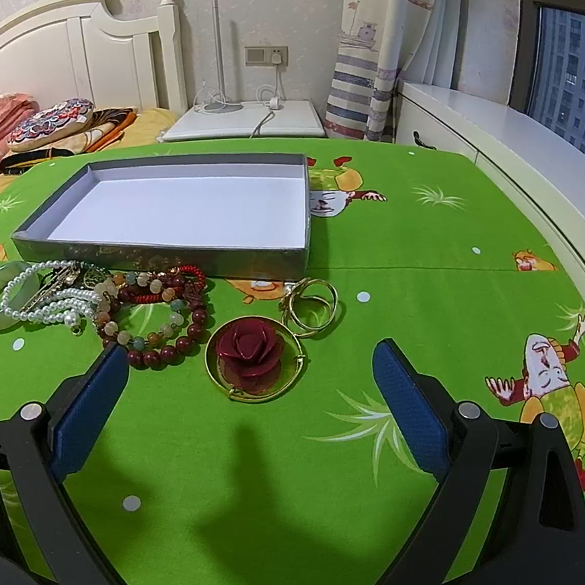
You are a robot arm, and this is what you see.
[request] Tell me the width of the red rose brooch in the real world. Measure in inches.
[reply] 1.6 in.
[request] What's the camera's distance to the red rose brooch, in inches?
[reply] 7.0 in.
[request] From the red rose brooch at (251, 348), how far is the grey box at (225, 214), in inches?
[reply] 6.7 in.
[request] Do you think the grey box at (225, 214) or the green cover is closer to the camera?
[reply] The green cover.
